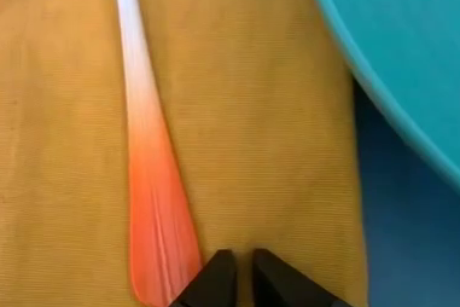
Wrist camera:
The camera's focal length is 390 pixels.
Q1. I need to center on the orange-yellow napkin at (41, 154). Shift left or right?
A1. To center on the orange-yellow napkin at (41, 154), the arm must translate left.

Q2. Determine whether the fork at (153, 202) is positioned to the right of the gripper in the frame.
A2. No.

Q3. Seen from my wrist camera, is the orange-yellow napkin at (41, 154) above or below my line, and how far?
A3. The gripper's vertical error to the orange-yellow napkin at (41, 154), expressed in its own frame, is 2.9 centimetres up.

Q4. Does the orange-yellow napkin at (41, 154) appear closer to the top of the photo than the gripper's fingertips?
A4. Yes.

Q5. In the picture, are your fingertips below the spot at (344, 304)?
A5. No.

